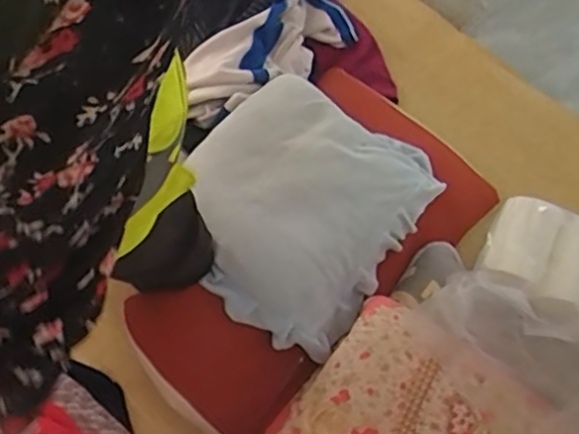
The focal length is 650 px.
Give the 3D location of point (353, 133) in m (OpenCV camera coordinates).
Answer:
(0.110, -0.144, 1.115)

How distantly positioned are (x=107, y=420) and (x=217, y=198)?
0.410 meters

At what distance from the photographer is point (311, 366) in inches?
41.53

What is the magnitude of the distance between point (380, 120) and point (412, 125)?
64 mm

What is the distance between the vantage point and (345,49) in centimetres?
127.4

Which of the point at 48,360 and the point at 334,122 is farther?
the point at 334,122

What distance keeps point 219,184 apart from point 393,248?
1.017 feet

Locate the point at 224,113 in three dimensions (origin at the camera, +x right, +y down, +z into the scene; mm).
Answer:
(-112, -180, 1132)

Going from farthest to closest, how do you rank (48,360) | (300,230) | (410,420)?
(300,230)
(410,420)
(48,360)

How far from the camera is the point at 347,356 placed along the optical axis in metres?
0.980

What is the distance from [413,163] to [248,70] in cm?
33.3

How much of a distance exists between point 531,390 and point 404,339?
20.1 centimetres

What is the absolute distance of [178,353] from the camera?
1038 mm

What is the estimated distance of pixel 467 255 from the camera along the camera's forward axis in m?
1.260

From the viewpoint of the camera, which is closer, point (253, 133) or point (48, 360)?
point (48, 360)

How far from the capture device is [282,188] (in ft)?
3.497

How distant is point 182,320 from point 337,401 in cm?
28.0

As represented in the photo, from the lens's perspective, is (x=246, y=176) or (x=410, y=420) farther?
(x=246, y=176)

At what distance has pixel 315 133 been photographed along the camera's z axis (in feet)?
3.600

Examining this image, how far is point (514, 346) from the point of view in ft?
3.010

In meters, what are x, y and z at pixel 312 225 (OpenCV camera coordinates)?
(0.038, 0.014, 1.057)

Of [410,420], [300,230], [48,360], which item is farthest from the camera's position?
[300,230]

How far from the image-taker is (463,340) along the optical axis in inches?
38.49
